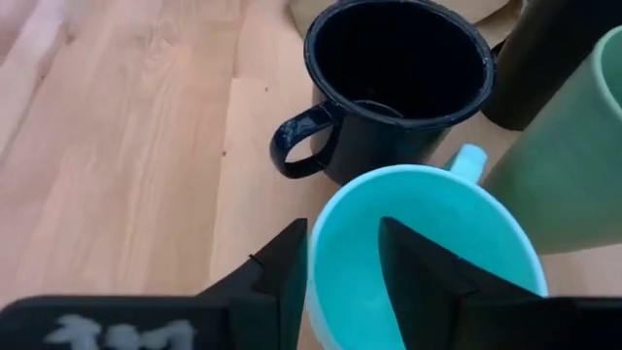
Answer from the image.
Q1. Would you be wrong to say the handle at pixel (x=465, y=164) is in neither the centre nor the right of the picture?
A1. Yes

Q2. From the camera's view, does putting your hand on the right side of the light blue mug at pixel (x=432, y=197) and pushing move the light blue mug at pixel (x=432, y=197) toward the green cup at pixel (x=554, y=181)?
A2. No

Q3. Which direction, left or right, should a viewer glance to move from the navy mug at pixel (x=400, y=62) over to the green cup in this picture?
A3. Right

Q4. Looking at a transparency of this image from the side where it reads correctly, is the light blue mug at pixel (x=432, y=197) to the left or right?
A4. Right

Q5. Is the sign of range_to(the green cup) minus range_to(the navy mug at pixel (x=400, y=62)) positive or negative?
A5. Negative

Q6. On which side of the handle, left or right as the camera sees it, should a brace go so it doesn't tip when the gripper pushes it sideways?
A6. Right

